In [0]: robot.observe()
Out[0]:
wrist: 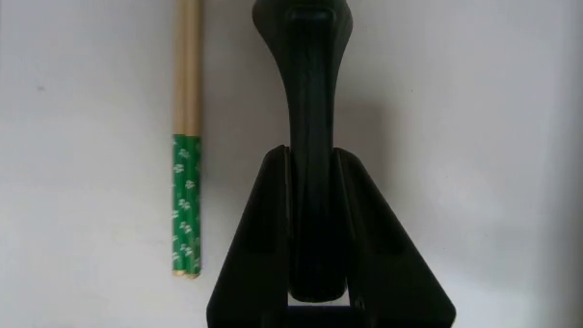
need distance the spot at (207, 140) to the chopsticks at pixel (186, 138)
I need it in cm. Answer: 1 centimeter
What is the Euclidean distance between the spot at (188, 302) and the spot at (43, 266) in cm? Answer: 8 centimeters
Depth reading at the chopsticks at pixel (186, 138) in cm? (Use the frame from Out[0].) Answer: 16 centimeters
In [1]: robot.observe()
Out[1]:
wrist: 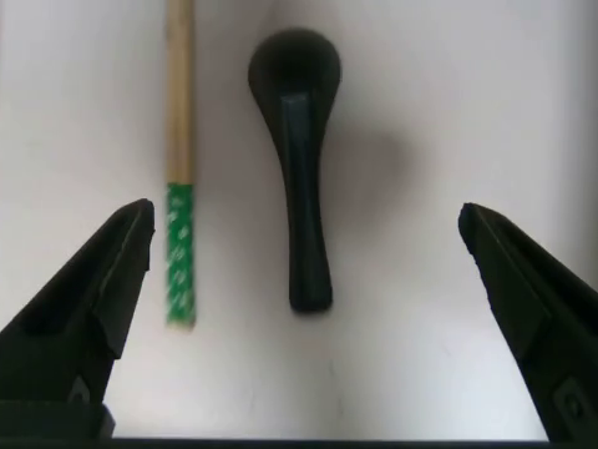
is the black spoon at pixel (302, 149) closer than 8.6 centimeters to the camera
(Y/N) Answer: N
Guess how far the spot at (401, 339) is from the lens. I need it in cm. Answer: 21 centimeters
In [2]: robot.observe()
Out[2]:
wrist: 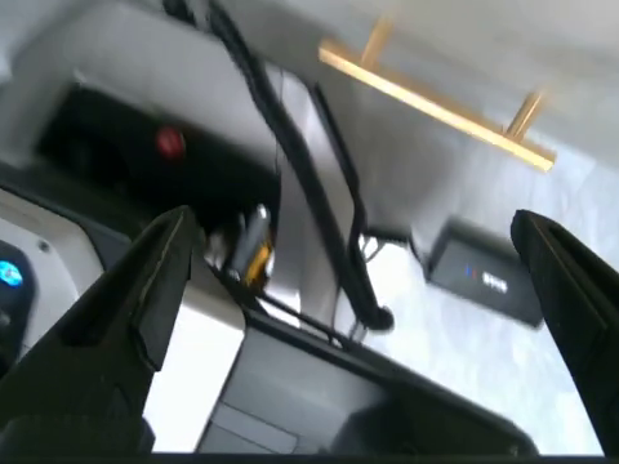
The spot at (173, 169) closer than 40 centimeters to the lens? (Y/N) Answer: N
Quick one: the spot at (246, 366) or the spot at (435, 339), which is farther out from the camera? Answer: The spot at (435, 339)
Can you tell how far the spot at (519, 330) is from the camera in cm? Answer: 77 centimeters
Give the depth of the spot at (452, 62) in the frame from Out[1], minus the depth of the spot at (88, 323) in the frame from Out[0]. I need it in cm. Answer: 3 centimeters
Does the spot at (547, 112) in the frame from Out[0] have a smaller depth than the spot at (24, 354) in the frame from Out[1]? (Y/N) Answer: N
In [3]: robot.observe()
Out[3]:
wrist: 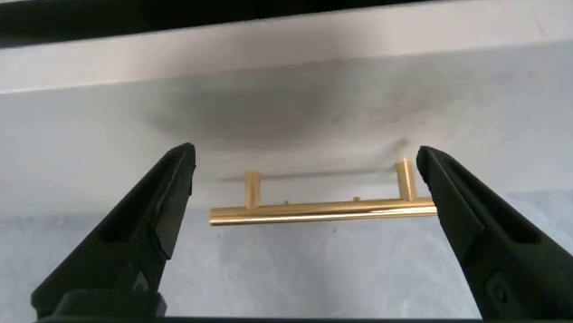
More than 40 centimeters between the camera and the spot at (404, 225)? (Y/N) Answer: Y
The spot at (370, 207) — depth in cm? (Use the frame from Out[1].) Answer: 21 centimeters
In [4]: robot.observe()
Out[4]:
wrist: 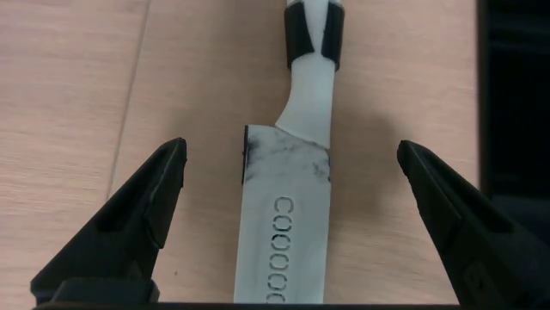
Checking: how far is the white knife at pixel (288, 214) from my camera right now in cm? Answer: 13 centimeters
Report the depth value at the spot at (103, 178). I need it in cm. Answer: 15 centimeters
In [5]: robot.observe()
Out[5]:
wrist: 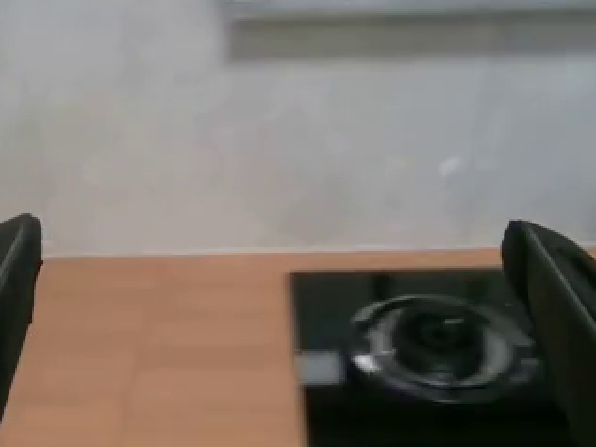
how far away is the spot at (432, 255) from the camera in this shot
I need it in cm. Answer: 98 centimeters
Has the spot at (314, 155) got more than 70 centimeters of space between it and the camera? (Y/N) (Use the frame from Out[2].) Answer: N
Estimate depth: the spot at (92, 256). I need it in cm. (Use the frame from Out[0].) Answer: 17 centimeters
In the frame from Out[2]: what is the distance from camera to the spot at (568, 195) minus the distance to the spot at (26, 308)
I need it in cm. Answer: 35 centimeters
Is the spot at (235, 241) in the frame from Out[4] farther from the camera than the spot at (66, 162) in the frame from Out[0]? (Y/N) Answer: N
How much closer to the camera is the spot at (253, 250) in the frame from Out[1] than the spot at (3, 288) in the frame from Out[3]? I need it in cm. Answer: 48 centimeters
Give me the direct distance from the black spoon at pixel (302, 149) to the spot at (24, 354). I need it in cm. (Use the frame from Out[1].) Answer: 15 centimeters
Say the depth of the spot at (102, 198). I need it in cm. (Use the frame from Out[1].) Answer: 21 centimeters
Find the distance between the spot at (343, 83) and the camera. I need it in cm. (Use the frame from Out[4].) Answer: 16 centimeters
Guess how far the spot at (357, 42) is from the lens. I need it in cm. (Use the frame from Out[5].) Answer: 85 centimeters
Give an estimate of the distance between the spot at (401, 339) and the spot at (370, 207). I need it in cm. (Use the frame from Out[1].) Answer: 7 centimeters
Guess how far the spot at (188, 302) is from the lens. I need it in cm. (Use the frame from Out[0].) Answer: 17 centimeters
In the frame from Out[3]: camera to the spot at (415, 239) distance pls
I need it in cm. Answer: 58 centimeters
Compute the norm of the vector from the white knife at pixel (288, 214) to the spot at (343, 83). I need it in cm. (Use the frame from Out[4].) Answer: 8 centimeters
